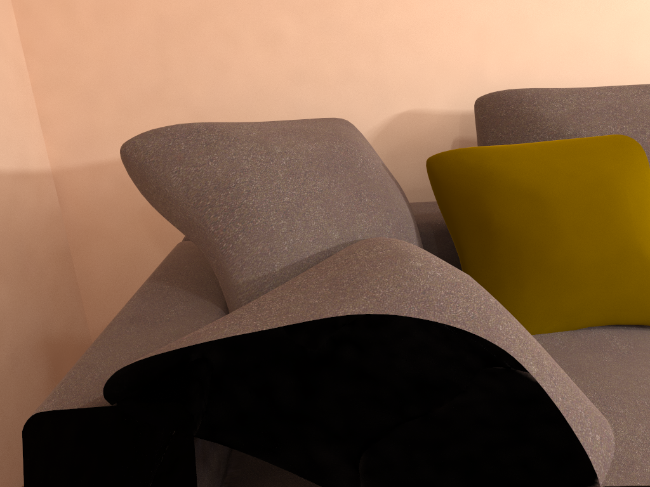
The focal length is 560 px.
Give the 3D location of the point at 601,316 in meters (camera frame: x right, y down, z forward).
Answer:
(0.65, 0.17, 1.33)

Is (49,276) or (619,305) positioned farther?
(49,276)

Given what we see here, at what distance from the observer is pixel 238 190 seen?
116 cm

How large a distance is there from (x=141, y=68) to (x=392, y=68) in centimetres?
86

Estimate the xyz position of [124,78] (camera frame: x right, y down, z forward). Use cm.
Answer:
(-69, -57, 194)

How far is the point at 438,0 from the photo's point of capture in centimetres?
181

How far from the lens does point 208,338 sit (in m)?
0.88

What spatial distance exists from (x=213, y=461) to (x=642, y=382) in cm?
85

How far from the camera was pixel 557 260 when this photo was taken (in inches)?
51.1

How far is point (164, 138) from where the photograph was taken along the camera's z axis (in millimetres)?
1204

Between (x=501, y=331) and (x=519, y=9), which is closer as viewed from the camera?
(x=501, y=331)

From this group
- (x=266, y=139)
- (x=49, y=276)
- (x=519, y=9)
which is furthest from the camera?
(x=49, y=276)

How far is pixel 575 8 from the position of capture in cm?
181

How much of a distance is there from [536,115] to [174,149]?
3.31ft

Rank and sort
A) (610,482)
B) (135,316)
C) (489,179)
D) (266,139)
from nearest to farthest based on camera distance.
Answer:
(610,482) < (135,316) < (266,139) < (489,179)

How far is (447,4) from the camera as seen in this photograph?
71.6 inches

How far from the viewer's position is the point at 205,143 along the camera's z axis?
120cm

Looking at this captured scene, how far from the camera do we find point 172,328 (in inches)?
43.2

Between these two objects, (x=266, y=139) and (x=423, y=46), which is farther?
(x=423, y=46)

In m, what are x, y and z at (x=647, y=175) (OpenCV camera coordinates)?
(0.81, -0.17, 1.42)

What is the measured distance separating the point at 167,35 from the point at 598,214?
1443 millimetres

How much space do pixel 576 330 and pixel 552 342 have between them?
0.34ft

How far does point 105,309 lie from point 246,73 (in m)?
1.09
